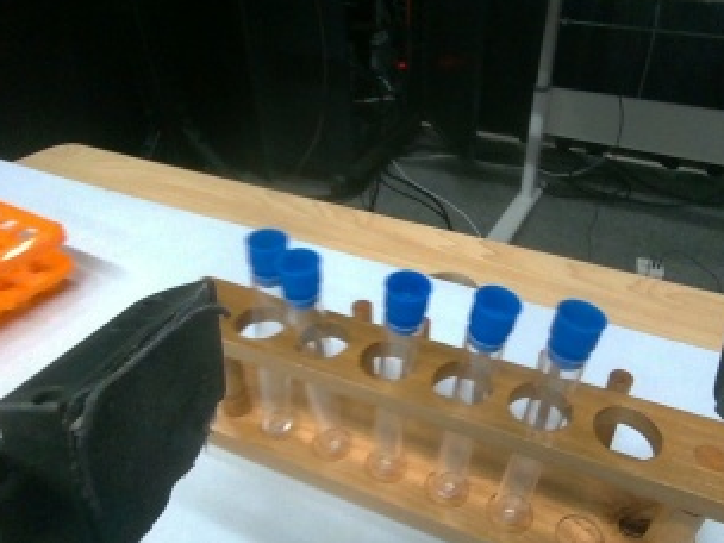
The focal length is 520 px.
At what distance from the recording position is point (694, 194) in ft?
5.706

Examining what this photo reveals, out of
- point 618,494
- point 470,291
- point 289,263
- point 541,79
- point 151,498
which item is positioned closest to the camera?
point 151,498

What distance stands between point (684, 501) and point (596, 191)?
6.002 feet

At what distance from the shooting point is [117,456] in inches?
2.60

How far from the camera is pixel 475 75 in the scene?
5.079ft

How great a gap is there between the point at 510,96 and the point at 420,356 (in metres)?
2.043

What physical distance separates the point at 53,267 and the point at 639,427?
38.7cm

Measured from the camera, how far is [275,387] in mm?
248

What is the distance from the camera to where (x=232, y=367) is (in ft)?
0.847

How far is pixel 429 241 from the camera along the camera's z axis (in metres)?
0.466

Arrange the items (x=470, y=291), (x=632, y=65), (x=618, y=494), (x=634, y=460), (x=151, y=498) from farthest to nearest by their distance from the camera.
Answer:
(x=632, y=65) > (x=470, y=291) > (x=618, y=494) > (x=634, y=460) > (x=151, y=498)

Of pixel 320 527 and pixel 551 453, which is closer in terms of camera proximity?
pixel 551 453

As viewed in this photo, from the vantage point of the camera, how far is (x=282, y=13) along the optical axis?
1.388 m

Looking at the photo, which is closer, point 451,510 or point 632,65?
point 451,510

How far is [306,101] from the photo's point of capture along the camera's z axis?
5.193ft

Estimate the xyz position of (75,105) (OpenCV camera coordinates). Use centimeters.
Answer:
(-75.8, -44.1, 145.8)

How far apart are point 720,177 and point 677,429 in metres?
2.098

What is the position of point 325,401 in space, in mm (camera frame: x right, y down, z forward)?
(-16, 60, 242)

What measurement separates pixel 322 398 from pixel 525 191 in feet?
5.240

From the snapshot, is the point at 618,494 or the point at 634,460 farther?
the point at 618,494

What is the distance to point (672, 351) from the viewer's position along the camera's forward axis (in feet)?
1.033

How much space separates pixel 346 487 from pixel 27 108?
4.809 ft

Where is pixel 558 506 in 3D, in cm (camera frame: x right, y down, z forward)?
(8.8, 10.5, 22.2)
